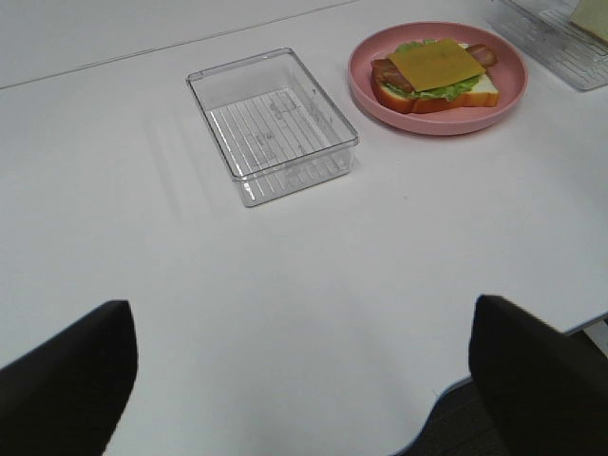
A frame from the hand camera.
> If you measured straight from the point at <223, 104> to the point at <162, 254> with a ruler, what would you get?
8.9 inches
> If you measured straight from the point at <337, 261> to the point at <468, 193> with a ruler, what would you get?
6.2 inches
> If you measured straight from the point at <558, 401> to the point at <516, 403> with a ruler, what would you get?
0.6 inches
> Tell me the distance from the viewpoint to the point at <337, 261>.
16.8 inches
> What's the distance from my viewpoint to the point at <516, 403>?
3.9 inches
